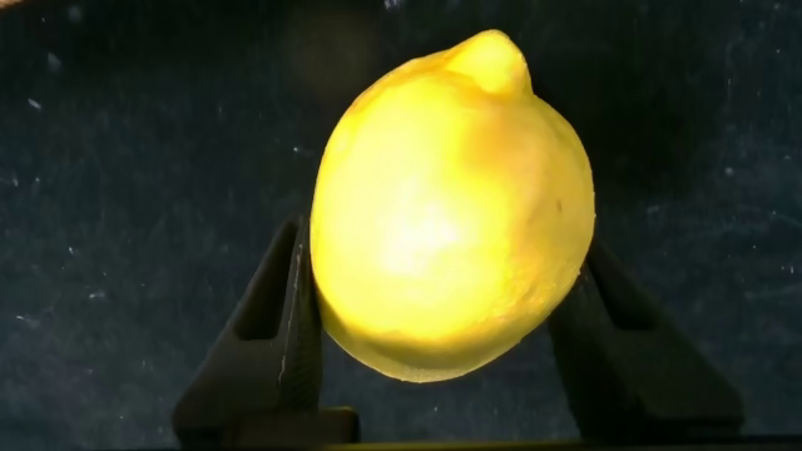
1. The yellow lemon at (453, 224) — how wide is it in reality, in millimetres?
64
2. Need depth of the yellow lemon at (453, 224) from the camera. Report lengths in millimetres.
70
